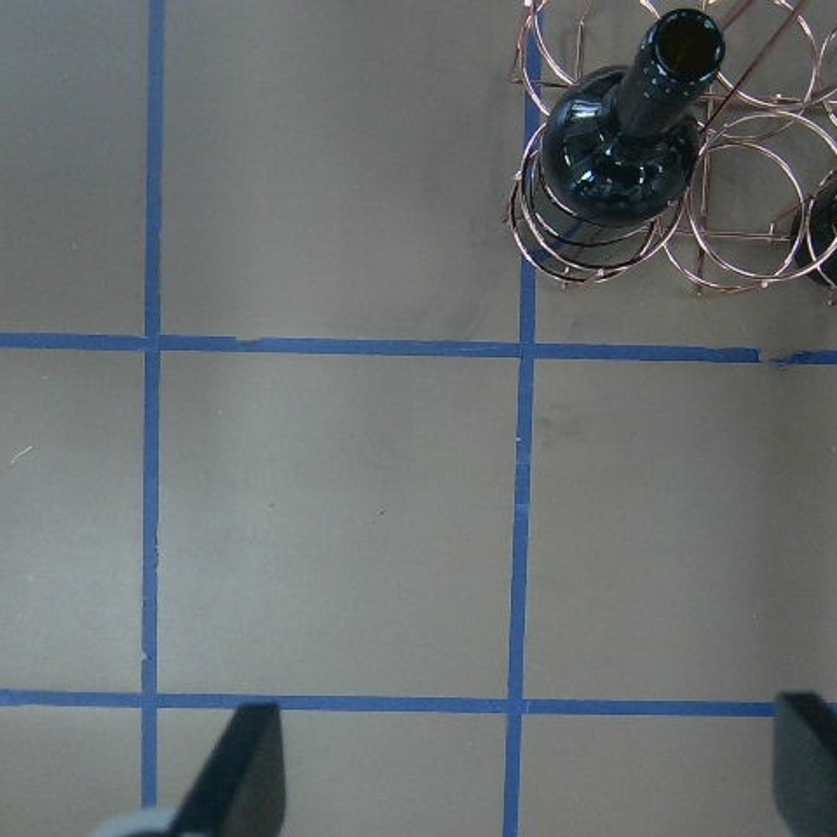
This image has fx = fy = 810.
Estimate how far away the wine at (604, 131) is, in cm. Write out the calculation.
Actual size ≈ 6.8 cm
Endpoints: (552, 113), (694, 164)
Size in pixels = sqrt((694 - 552)^2 + (164 - 113)^2) = 151 px
Depth = focal length * actual size / size in pixels = 810 * 6.8 / 151 = 36.5 cm
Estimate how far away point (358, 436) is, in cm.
53.4
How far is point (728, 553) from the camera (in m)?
0.544
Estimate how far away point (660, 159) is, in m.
0.350
